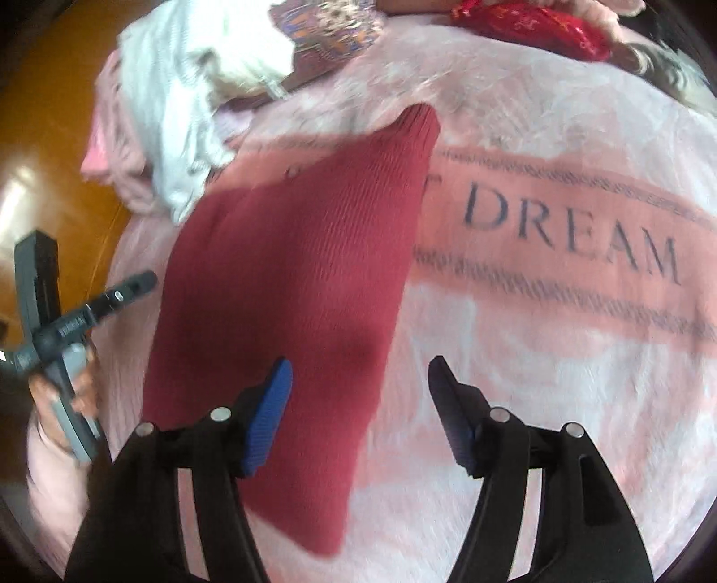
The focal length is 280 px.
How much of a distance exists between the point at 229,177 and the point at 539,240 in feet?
1.33

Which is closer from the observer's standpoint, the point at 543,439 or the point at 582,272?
the point at 543,439

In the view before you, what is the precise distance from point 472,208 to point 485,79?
8.33 inches

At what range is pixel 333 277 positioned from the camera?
15.7 centimetres

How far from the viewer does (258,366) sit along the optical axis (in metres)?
0.16

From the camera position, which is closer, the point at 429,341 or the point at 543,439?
the point at 543,439

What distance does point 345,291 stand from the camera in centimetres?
15.7

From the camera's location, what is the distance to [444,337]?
17.9 centimetres

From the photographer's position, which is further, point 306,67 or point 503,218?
point 306,67

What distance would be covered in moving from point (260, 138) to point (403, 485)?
1.528ft

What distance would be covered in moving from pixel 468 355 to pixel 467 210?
0.11 m

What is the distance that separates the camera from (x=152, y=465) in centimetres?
4.9

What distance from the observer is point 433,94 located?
0.831 feet

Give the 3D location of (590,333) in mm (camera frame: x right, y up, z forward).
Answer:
(154, -26, 134)

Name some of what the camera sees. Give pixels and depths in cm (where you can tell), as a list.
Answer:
- pink blanket (560, 358): 14.0 cm
- folded maroon knit (291, 278)

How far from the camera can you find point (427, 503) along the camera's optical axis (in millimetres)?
148

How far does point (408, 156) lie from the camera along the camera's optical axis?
17.1cm

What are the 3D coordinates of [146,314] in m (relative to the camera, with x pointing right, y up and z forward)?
(-0.356, -0.033, 0.358)
